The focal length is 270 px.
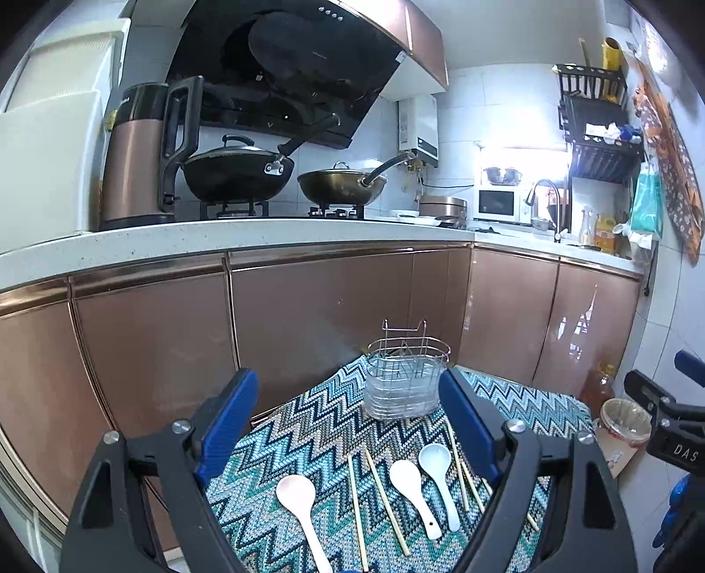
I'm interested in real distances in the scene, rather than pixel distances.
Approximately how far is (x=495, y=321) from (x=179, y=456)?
1373 mm

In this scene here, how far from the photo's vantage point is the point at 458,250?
1.070m

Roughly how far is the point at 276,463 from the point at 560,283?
1.246 metres

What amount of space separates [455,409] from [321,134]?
1227 millimetres

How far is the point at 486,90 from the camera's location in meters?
1.330

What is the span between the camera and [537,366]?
1.052 meters

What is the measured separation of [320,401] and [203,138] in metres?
0.927

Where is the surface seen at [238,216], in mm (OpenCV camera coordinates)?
(-291, -212, 653)

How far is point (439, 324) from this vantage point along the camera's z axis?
1061 mm

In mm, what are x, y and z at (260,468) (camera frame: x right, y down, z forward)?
(-127, 248, 319)

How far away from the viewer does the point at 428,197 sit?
5.336 feet

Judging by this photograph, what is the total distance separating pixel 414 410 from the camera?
17.55 inches

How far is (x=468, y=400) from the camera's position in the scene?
9.1 cm

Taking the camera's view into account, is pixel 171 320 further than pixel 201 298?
No

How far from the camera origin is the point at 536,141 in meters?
1.228

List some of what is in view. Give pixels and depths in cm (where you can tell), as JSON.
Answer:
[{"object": "pale pink spoon", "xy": [297, 498], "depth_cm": 26.7}, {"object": "kettle", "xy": [136, 154], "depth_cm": 27.5}, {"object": "zigzag-patterned table", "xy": [308, 432], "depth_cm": 41.1}, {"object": "wire utensil holder", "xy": [407, 375]}]

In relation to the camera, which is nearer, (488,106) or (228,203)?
(228,203)

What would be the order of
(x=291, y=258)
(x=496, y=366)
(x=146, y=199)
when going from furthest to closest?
1. (x=496, y=366)
2. (x=291, y=258)
3. (x=146, y=199)
